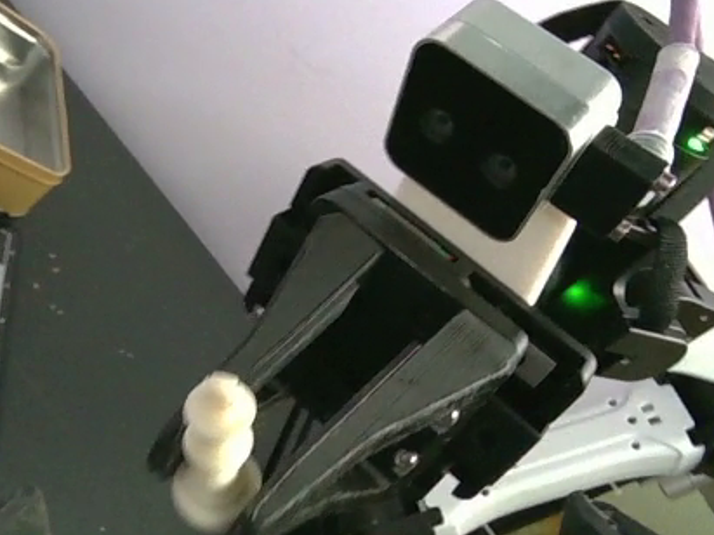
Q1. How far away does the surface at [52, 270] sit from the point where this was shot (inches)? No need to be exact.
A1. Roughly 20 inches.

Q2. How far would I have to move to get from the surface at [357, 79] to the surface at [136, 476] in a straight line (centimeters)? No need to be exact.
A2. roughly 46 centimeters

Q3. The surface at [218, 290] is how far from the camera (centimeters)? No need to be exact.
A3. 72 centimeters, roughly.

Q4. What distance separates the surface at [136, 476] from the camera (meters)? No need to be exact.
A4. About 0.48 meters.

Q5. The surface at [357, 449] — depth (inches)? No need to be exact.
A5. Around 6 inches.

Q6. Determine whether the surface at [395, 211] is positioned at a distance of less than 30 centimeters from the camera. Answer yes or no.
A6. yes

